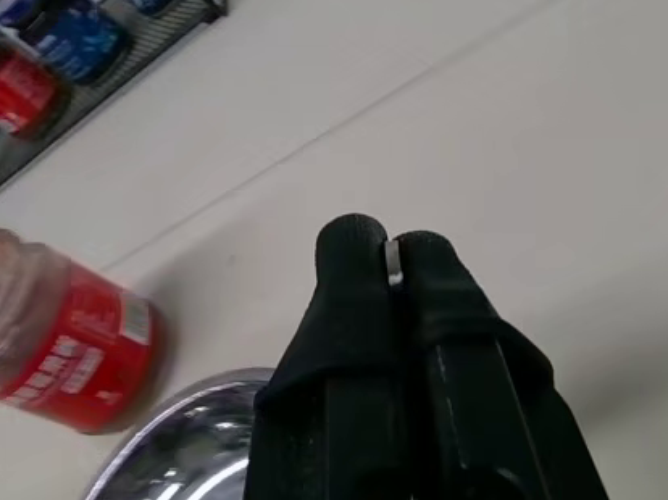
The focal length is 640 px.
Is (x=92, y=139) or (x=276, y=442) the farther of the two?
(x=92, y=139)

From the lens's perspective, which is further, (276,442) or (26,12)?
(26,12)

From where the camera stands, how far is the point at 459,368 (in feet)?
0.215

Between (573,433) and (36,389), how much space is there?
211mm

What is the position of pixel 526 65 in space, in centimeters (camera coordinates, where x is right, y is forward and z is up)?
(6.9, 22.7, 6.7)

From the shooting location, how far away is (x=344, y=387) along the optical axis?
62mm

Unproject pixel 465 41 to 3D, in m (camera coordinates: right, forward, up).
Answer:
(0.053, 0.251, 0.084)

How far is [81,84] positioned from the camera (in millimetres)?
477

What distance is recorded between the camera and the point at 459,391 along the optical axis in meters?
0.063

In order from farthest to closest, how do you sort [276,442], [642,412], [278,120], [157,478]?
[278,120] > [157,478] > [642,412] > [276,442]

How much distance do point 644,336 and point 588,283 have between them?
2.0 centimetres

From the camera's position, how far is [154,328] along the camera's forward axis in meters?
0.255

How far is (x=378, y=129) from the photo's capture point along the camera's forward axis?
25.6 centimetres

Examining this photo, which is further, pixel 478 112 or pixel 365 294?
pixel 478 112

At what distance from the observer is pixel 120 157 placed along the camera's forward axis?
1.285ft

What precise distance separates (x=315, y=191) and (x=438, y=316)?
0.193 meters

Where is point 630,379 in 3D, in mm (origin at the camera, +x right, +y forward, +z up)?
(71, 154, -31)

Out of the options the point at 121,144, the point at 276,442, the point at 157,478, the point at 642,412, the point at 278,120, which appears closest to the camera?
the point at 276,442

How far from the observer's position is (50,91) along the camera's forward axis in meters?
0.485

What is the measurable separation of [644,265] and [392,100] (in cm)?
12.7

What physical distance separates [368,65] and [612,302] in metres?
0.160

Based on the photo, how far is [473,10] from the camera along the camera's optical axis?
25.8 cm
